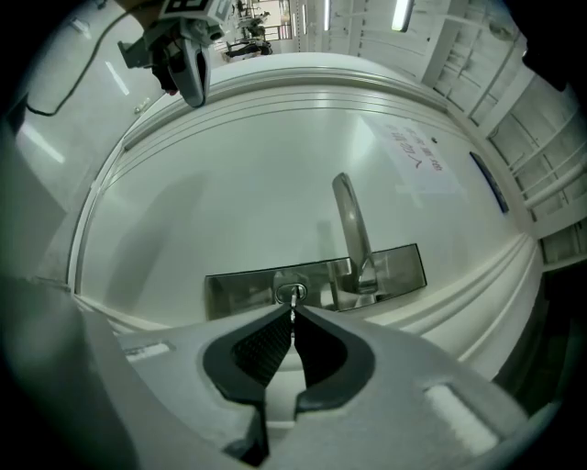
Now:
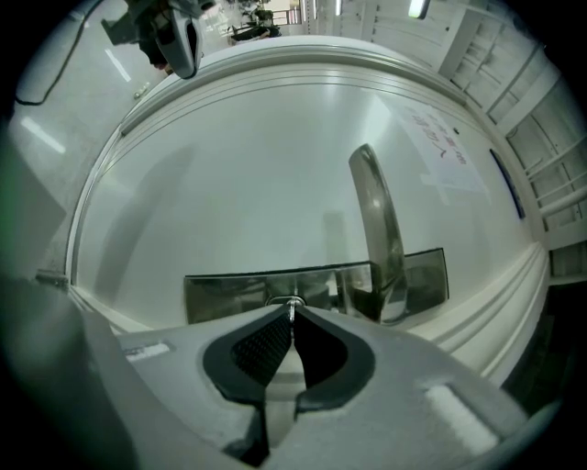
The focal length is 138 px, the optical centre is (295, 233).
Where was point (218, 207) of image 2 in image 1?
[231, 219]
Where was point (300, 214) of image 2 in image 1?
[298, 223]
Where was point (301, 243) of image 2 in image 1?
[299, 245]
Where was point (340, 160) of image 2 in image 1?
[328, 178]
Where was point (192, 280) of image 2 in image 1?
[212, 279]
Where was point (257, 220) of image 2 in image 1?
[264, 229]
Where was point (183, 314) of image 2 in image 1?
[203, 310]
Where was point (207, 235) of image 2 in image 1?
[223, 241]
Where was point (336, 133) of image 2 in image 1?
[324, 155]
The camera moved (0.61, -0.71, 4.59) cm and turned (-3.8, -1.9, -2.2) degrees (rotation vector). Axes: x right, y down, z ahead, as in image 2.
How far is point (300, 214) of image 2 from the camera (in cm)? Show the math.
Match in image 1: (298, 223)
Lens distortion: small
With the camera's turn undone = (298, 223) rotated by (3.8, 1.9, 2.2) degrees = (303, 214)
Shift in x = 303 - 300 = 3 px, too small to triangulate
Depth by eye ~ 15.5 cm
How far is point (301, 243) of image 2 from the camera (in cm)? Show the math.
Match in image 1: (299, 245)
Lens distortion: small
With the camera's turn undone = (299, 245) rotated by (3.8, 1.9, 2.2) degrees = (303, 236)
Shift in y = 236 - 243 = -7 px, too small to triangulate
Depth by eye ~ 14.6 cm
